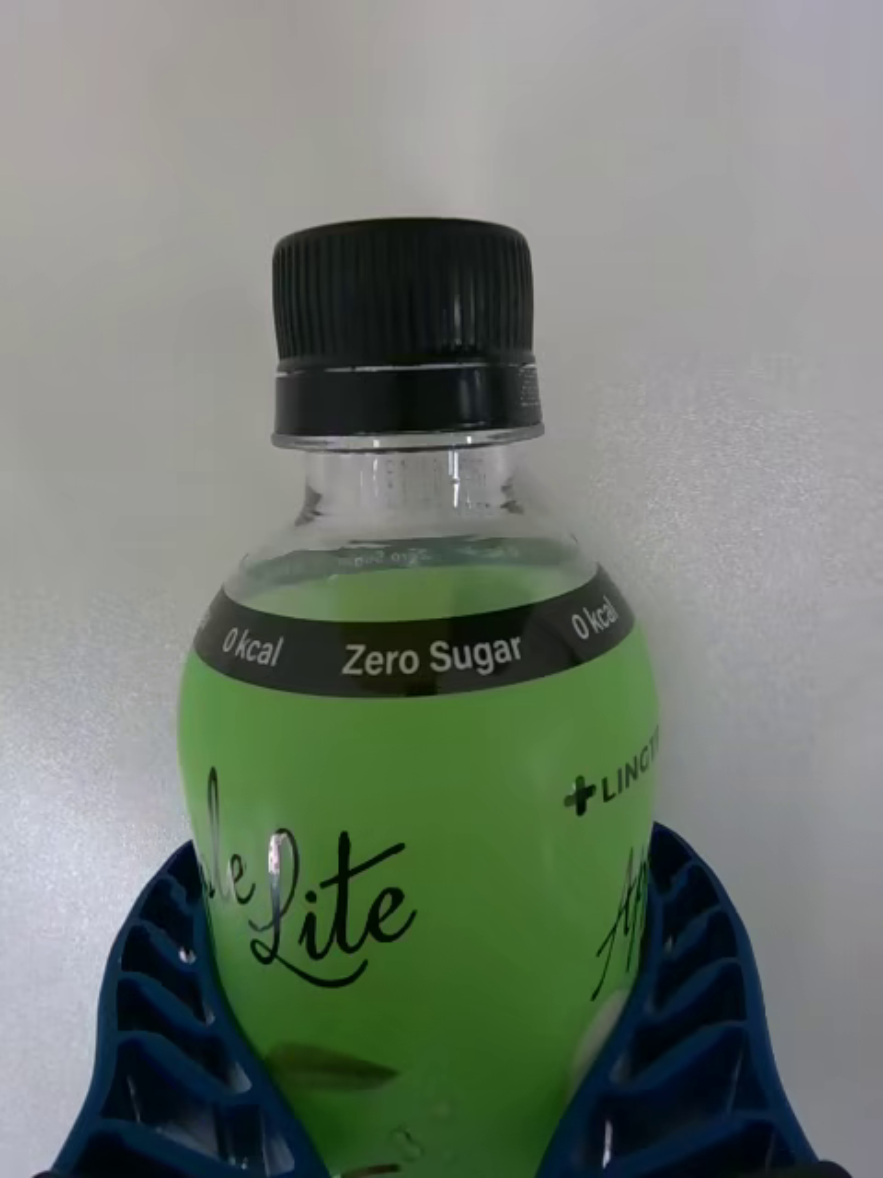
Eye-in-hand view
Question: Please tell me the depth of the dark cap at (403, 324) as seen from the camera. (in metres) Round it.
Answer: 0.08 m.

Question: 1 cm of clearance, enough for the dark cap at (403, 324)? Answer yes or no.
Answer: no

